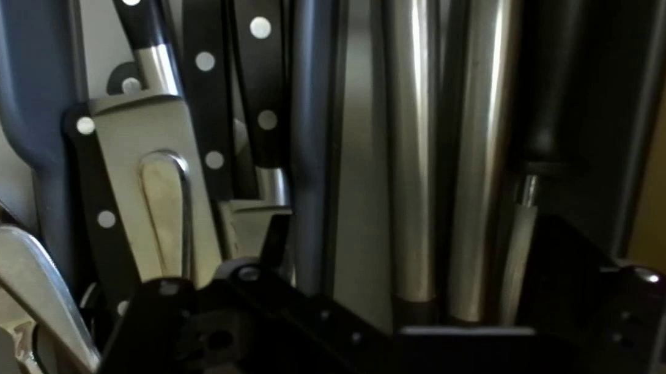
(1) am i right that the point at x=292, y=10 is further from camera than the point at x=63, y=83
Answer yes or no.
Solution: No
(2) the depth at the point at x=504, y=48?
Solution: 15.9 cm
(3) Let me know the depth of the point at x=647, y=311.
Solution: 9.5 cm
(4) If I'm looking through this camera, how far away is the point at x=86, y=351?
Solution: 19.4 cm
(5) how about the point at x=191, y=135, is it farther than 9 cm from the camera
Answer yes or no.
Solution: Yes
